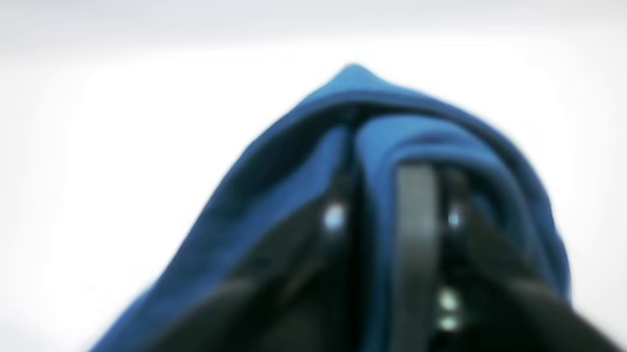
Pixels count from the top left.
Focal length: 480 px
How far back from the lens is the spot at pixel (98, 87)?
Approximately 33.7 cm.
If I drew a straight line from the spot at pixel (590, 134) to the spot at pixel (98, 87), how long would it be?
They're about 32.9 cm apart.
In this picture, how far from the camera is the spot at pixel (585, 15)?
Estimated at 36.6 cm.
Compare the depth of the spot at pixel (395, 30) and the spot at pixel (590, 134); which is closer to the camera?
the spot at pixel (590, 134)
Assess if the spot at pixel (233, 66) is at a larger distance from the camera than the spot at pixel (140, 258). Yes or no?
Yes
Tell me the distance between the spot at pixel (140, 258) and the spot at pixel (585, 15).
The distance is about 36.7 cm.
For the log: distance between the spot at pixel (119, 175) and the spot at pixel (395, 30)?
approx 21.3 cm
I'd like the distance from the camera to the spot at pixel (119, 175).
30.4 cm from the camera.
